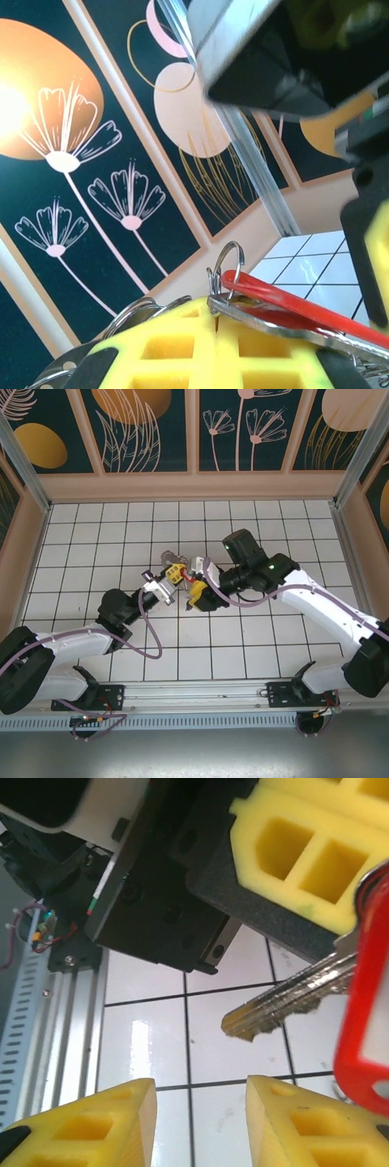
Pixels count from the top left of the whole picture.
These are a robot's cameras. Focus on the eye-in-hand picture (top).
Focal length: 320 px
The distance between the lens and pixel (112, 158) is 0.66 m.
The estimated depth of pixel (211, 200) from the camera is 0.78 m.
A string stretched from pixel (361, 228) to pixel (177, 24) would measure 0.87 m.
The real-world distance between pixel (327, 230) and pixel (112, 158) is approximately 0.57 m.
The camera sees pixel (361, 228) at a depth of 0.10 m.
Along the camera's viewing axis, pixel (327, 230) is 0.82 m out.
